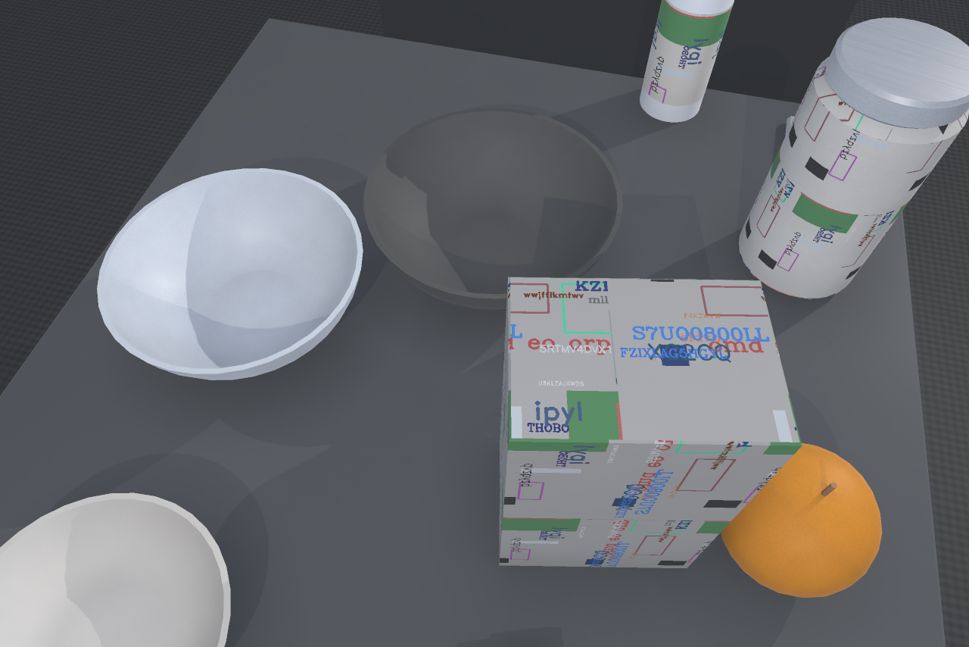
Q: Is it the box at x=635, y=418 or the point at x=463, y=417 that's closer to the camera?
(1) the box at x=635, y=418
(2) the point at x=463, y=417
A: 1
Q: Is it the bowl at x=231, y=273 or the jar at x=856, y=154 that's closer to the camera?
(1) the jar
(2) the bowl
A: 1
Q: Is it the point at x=792, y=178 or the point at x=550, y=353 that's closer to the camera?
(1) the point at x=550, y=353
(2) the point at x=792, y=178
A: 1
Q: Is it the point at x=412, y=42 or the point at x=776, y=190 that's closer to the camera?
(1) the point at x=412, y=42
(2) the point at x=776, y=190
A: 2
Q: Is it the point at x=829, y=443 or the point at x=584, y=392 that's closer to the camera?
(1) the point at x=829, y=443
(2) the point at x=584, y=392
A: 2
Q: What's the straight distance from the jar at x=856, y=154 over to the bowl at x=231, y=273?
(1) 35 centimetres
(2) 56 centimetres
A: 1
Q: Find the distance between the point at x=463, y=417 and the point at x=776, y=190.
(1) 15 centimetres
(2) 21 centimetres
A: 2
Q: Please determine how far apart the point at x=792, y=178 and the box at x=635, y=418 are.
(1) 22 centimetres
(2) 10 centimetres
(3) 47 centimetres
A: 1
